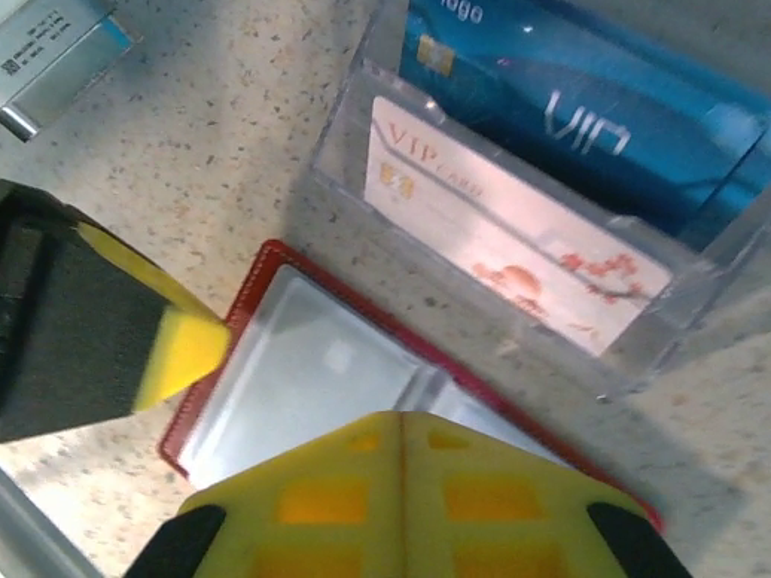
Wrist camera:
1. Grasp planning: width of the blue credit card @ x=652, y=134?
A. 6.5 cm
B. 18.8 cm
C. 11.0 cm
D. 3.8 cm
D. 3.8 cm
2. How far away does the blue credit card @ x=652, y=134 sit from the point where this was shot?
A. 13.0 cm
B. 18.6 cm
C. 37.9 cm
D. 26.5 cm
A. 13.0 cm
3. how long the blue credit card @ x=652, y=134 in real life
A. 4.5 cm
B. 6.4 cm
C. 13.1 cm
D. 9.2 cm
D. 9.2 cm
